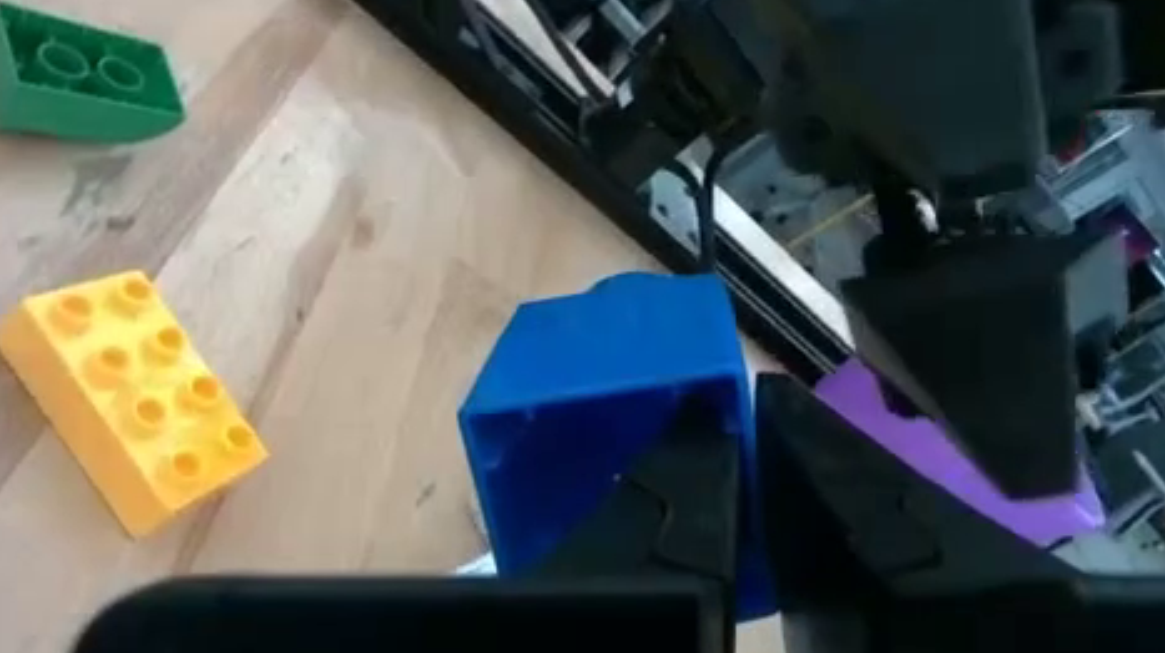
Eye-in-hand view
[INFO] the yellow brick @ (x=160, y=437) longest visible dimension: 61mm
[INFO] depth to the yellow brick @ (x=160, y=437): 200mm
